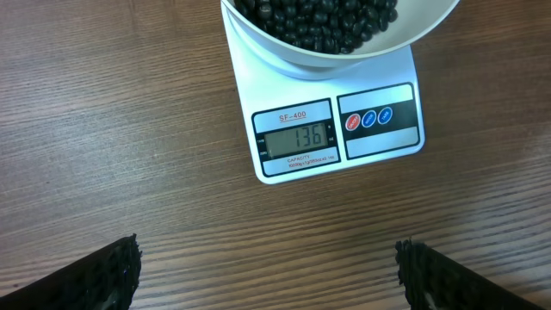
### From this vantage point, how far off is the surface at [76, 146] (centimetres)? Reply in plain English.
Relative to the camera, the surface at [76, 146] sits at a depth of 24.3 centimetres.

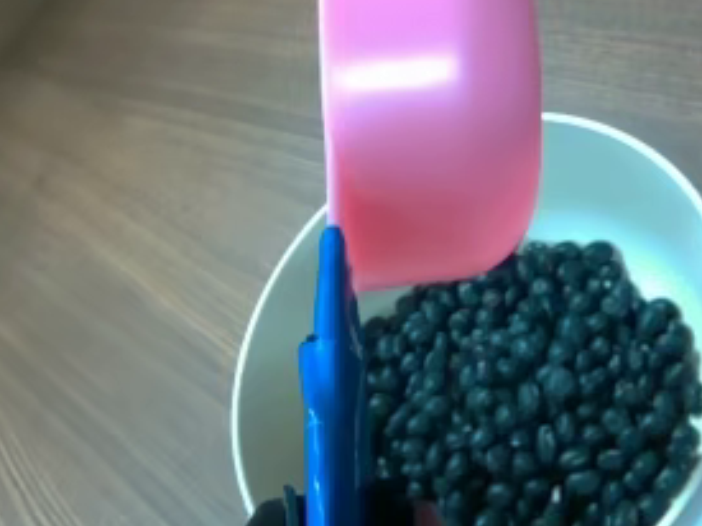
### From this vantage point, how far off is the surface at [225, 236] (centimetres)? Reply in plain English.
Relative to the camera, the surface at [225, 236] sits at a depth of 50.2 centimetres.

